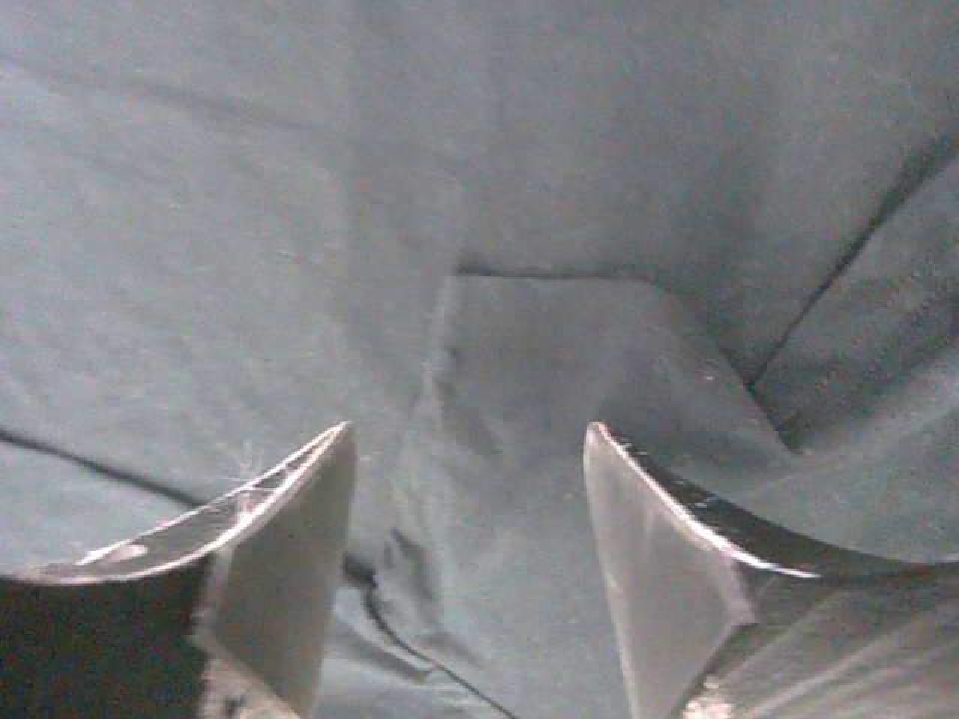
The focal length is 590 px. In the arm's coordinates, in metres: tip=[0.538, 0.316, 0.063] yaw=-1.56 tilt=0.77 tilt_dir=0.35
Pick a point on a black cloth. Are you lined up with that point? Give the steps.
Black cloth: pixel (474, 231)
Spot straight below the gripper: (510, 407)
Error right in the picture ≈ -0.011 m
Error up in the picture ≈ 0.055 m
Picture right, in the arm's axes = (cos(yaw), sin(yaw)) = (cos(-1.56), sin(-1.56)) = (0.011, -1.000)
Picture up, in the arm's axes = (-sin(yaw), cos(yaw)) = (1.000, 0.011)
Move = error right × picture right + error up × picture up = -0.011 × (0.011, -1.000) + 0.055 × (1.000, 0.011) = (0.055, 0.012) m
Goal = tip + move = (0.538, 0.316) + (0.055, 0.012) = (0.593, 0.328) m
Length of the move = √(0.055² + 0.012²) = 0.056 m
Lined up (within 0.02 m)? 0.056 ≥ 0.02, so no
